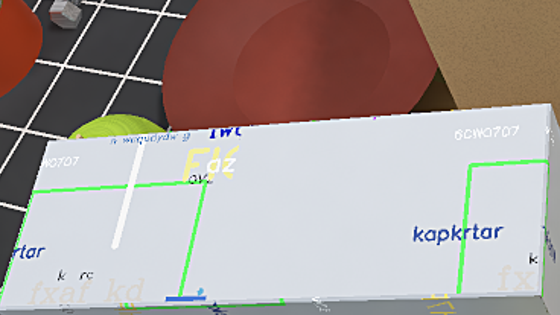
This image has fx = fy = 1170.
Find the distance between the surface at (551, 194) and the camera. Give it in cm. 30.2
i need the depth for the box near (346, 306)
Give it in cm. 30.5
Tell me which of the surface at (350, 9) and the surface at (152, 289) sits nearer to the lens. surface at (152, 289)
How far away does the plate near (299, 40) sit from the point where this was shot? Give it in cm. 61.9
So how far is the surface at (551, 194) from the surface at (321, 178)? Give it in cm. 6.4
